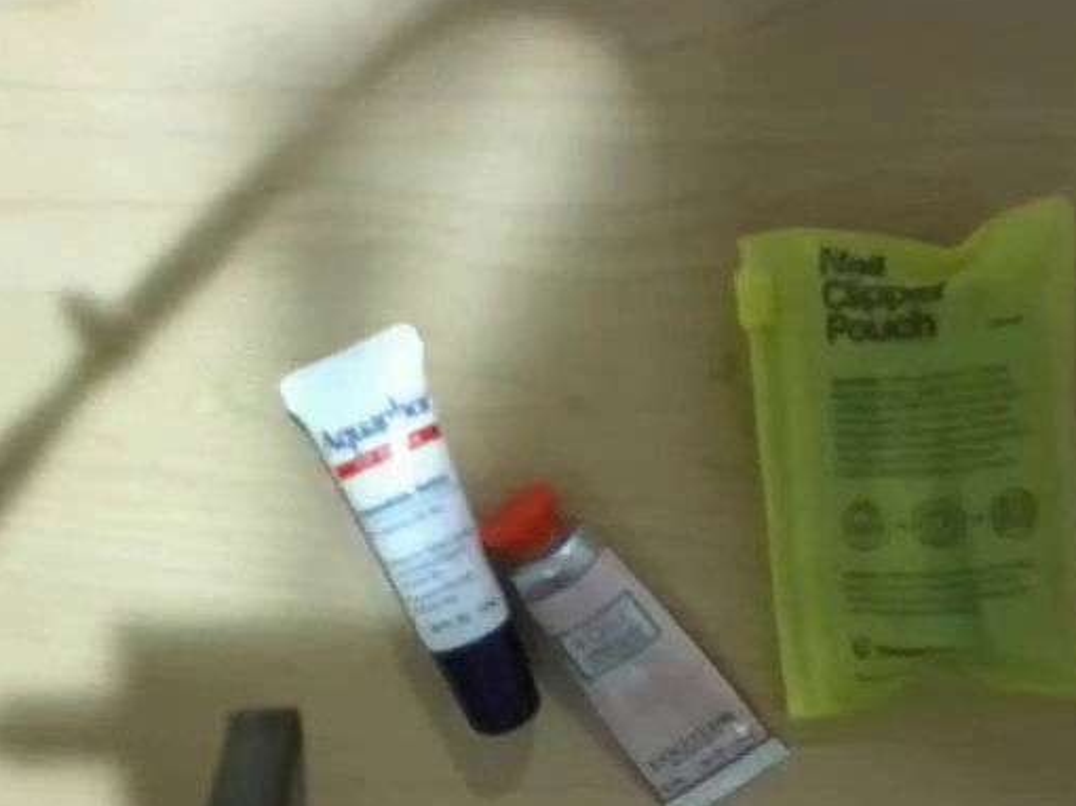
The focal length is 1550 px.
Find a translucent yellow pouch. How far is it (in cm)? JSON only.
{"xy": [906, 330], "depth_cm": 28.5}
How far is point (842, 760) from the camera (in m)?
0.332
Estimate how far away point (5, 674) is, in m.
0.342
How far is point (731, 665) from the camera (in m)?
0.327
